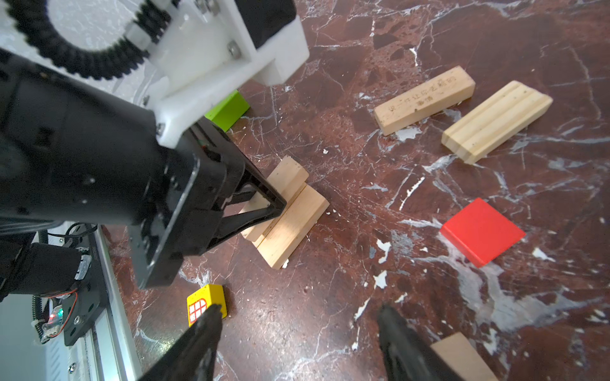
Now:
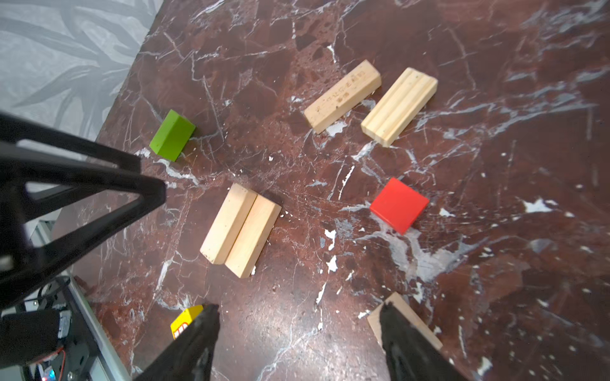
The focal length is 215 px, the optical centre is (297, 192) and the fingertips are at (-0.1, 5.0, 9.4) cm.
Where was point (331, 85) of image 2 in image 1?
[409, 87]
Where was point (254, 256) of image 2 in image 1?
[291, 248]
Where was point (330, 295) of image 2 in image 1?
[373, 314]
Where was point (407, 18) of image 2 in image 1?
[514, 31]
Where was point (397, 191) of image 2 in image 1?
[483, 216]
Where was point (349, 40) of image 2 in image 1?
[437, 46]
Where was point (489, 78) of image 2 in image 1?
out of view
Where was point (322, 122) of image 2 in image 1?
[394, 124]
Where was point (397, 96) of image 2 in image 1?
[496, 109]
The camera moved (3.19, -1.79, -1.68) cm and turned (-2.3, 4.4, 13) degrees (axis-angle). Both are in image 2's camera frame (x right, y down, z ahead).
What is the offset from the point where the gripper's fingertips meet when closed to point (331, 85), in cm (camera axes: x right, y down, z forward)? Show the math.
Match in image 1: (409, 87)
Lens distortion: small
With the camera's turn undone = (409, 87) rotated by (2.3, -4.4, -13) degrees = (364, 59)
Parallax in x = 364 - 331 = 33 px
Pixels from centre = 364 - 297 = 67 px
Depth = (focal length · move right - pixels from centre · move ahead) / parallax = (215 · 3.19 - 67 · (-1.68)) / 33 = (685.85 - (-112.56)) / 33 = 798.41 / 33 = 24.2 cm
Right of the camera ≈ 3.9 cm
Down from the camera ≈ -11.3 cm
From the fingertips = (right, down, depth) - fingertips = (3.9, -11.3, 24.2) - (-0.1, 5.0, 9.4) = (4.0, -16.3, 14.8) cm
Is that point where the fingertips would close? no
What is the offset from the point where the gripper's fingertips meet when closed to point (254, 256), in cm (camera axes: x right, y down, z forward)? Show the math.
Match in image 1: (291, 248)
Lens distortion: small
With the camera's turn undone = (291, 248) rotated by (2.3, -4.4, -13) degrees = (286, 241)
Parallax in x = 286 - 254 = 32 px
Pixels from centre = 286 - 297 = -11 px
Depth = (focal length · move right - pixels from centre · move ahead) / parallax = (215 · 3.19 - (-11) · (-1.68)) / 32 = (685.85 - 18.48) / 32 = 667.37 / 32 = 20.9 cm
Right of the camera ≈ -4.1 cm
Down from the camera ≈ 5.8 cm
From the fingertips = (right, down, depth) - fingertips = (-4.1, 5.8, 20.9) - (-0.1, 5.0, 9.4) = (-4.0, 0.8, 11.5) cm
Is that point where the fingertips would close? no
